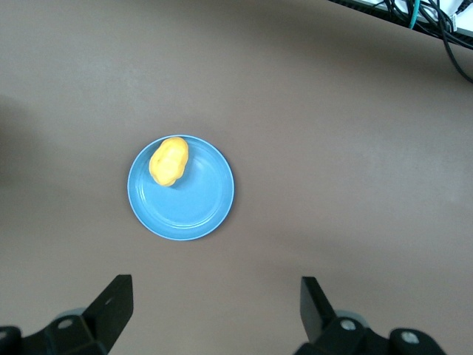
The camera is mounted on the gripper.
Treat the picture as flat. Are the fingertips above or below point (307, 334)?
In the picture, the fingertips are above point (307, 334).
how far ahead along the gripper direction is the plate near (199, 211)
I'd say 0.380 m.
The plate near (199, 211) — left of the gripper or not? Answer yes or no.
yes
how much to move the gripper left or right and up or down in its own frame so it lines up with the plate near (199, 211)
It's 0.059 m to the left and 0.046 m down in the gripper's frame.
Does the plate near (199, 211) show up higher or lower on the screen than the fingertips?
In the picture, the plate near (199, 211) appears higher than the fingertips.
